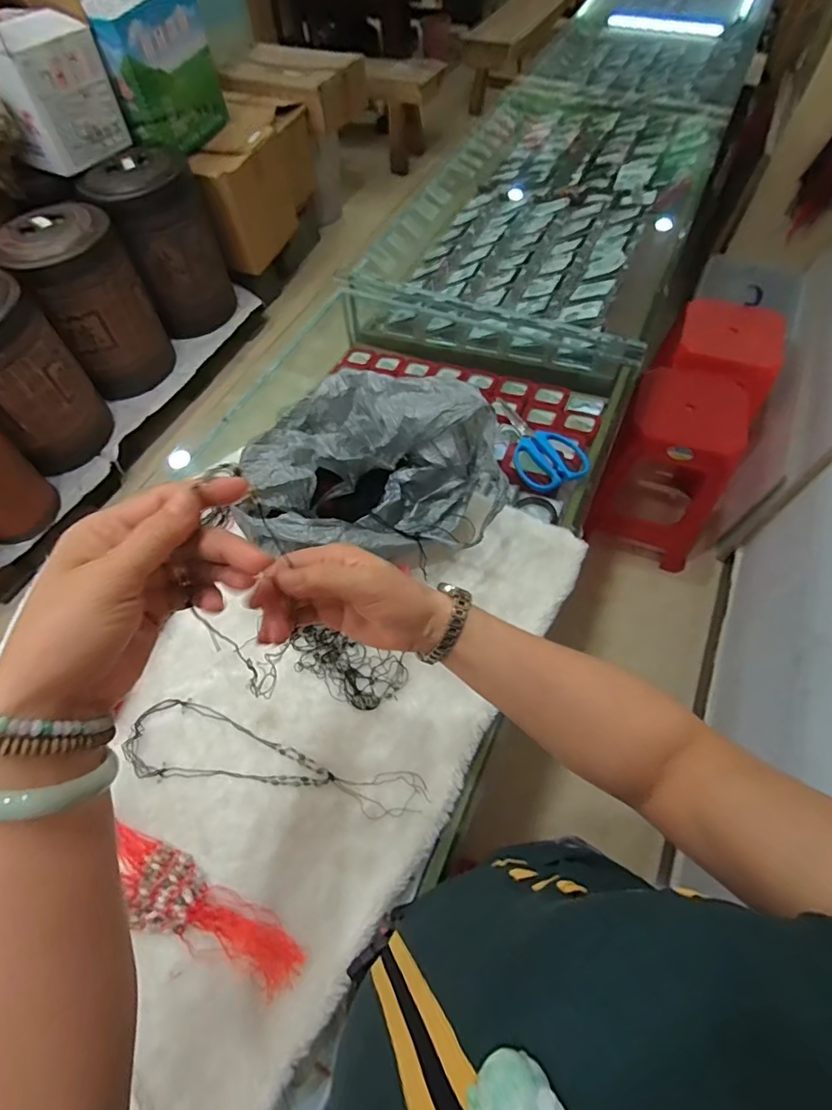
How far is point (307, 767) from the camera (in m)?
0.521
